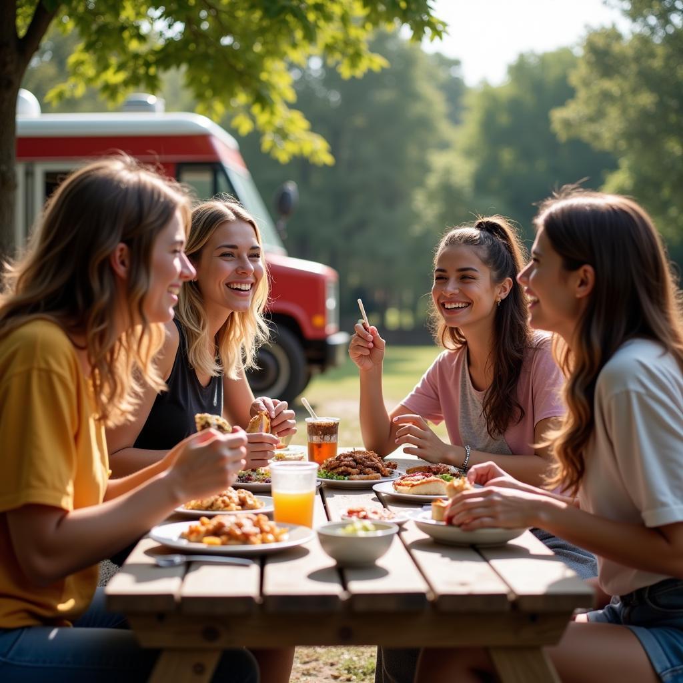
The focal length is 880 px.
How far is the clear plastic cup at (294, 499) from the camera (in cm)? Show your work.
Edge pixels: (294, 461), (294, 525)
True size: about 15.9 cm
Size in the image = 525 - 461 = 64 px
Depth = focal length * true size / size in the image = 880 * 15.9 / 64 = 218.6 cm
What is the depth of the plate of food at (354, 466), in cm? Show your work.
Edge pixels: (318, 470), (399, 471)
True size: about 26.8 cm
Size in the image = sqrt((399 - 318)^2 + (471 - 470)^2) = 81 px
Depth = focal length * true size / size in the image = 880 * 26.8 / 81 = 291.2 cm
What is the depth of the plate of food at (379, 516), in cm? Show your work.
Edge pixels: (344, 511), (408, 519)
True size: about 16.3 cm
Size in the image = sqrt((408 - 344)^2 + (519 - 511)^2) = 64 px
Depth = focal length * true size / size in the image = 880 * 16.3 / 64 = 224.1 cm
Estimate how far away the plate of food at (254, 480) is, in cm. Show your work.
Edge pixels: (235, 482), (271, 482)
True size: about 11.3 cm
Size in the image = 271 - 235 = 36 px
Depth = focal length * true size / size in the image = 880 * 11.3 / 36 = 276.2 cm
